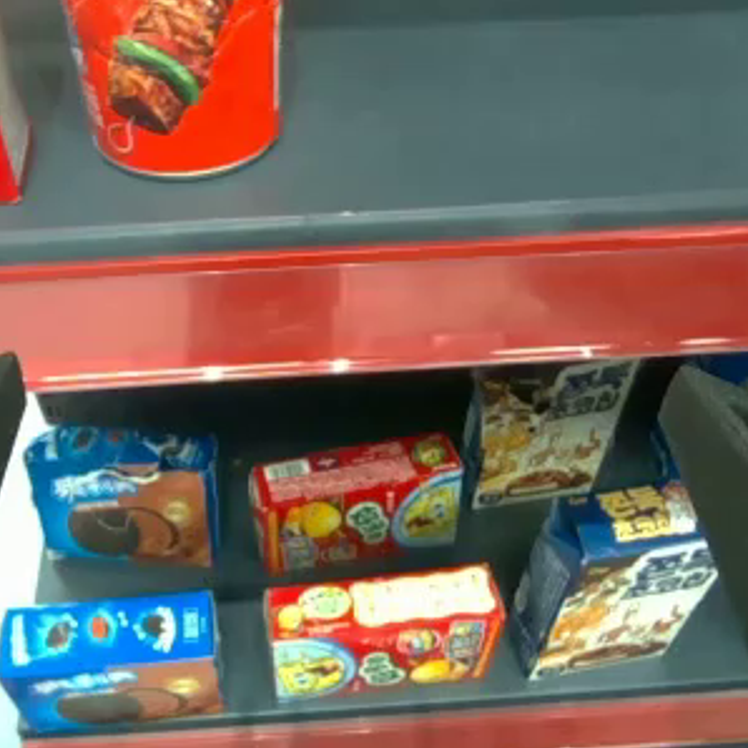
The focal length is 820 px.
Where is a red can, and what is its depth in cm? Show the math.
Position in the image: (174, 33)
Endpoints: (81, 76), (277, 76)
Span in the image = 277 - 81 = 196 px
Physical span ≈ 6.3 cm
Distance = focal length · physical span / span in the image = 820 · 6.3 / 196 = 26.4 cm
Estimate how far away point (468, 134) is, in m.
0.293
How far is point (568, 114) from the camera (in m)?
0.299
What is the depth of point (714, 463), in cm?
11.7
